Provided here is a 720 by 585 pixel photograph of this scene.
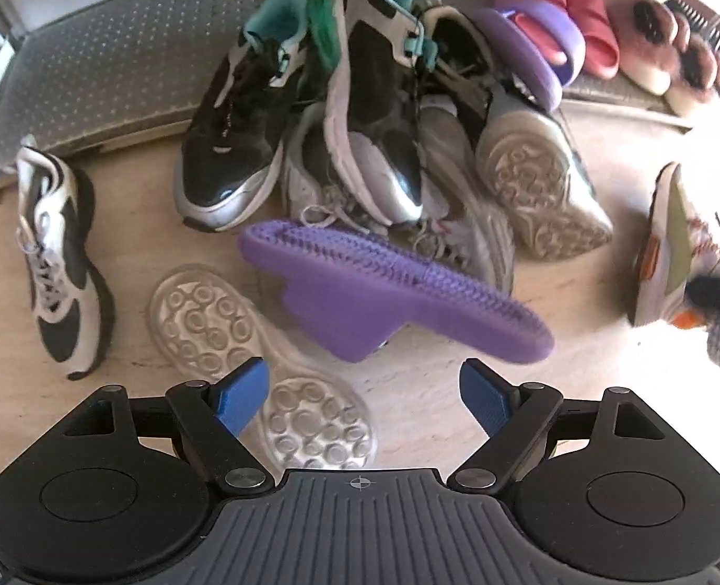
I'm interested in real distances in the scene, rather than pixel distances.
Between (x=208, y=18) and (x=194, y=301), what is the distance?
38.7 centimetres

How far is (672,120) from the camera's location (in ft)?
1.657

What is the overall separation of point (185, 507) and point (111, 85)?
0.509m

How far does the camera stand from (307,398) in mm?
308

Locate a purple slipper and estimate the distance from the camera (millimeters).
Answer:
(388,287), 283 millimeters

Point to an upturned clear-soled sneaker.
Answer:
[219,323]

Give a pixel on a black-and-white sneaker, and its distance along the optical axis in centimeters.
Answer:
[61,261], 30.4 centimeters

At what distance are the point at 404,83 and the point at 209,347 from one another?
0.267 meters

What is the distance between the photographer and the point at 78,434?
0.072 meters

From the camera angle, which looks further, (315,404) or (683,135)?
(683,135)

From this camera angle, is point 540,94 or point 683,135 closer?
point 540,94

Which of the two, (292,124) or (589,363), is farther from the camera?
(589,363)

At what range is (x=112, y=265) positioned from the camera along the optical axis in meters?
0.370

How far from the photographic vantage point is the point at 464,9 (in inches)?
17.74

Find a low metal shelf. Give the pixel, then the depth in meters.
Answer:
[95,68], 0.366 meters

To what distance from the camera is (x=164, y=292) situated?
0.945 ft

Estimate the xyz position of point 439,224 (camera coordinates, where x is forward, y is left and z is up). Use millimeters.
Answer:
(364, -75, 64)

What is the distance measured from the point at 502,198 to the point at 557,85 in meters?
0.116

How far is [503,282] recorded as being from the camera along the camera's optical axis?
36.0 cm

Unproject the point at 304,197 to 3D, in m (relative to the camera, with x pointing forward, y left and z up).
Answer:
(0.337, 0.048, 0.083)

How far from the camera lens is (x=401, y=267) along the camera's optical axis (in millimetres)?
294
